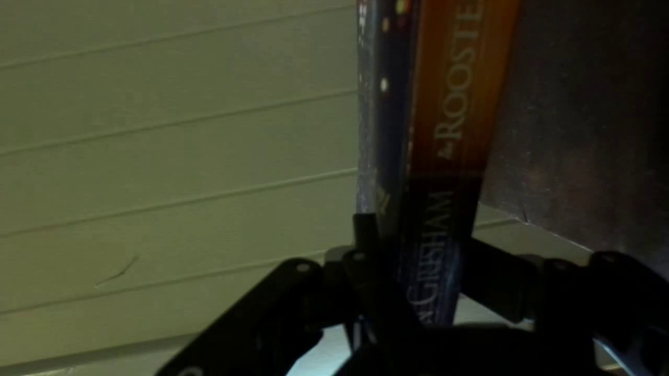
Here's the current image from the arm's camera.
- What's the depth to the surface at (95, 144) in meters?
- 0.362 meters.
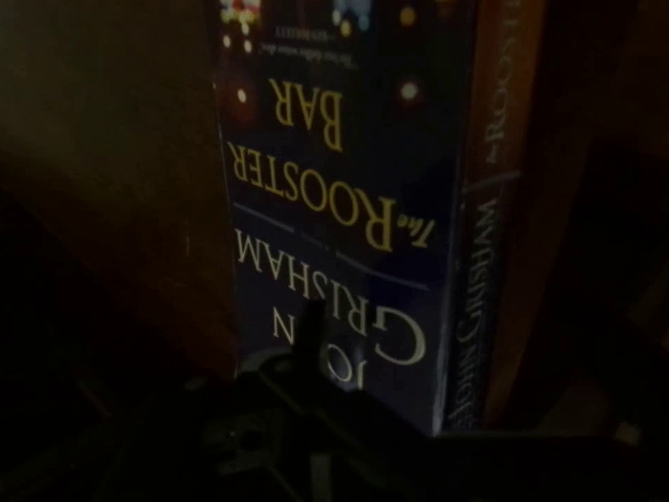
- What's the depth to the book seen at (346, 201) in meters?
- 0.151 meters.
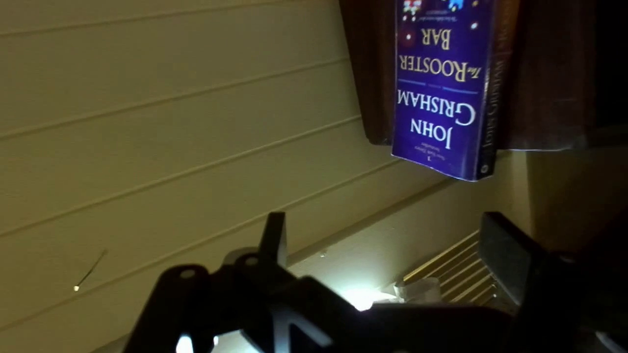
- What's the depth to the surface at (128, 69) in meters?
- 0.385 meters.
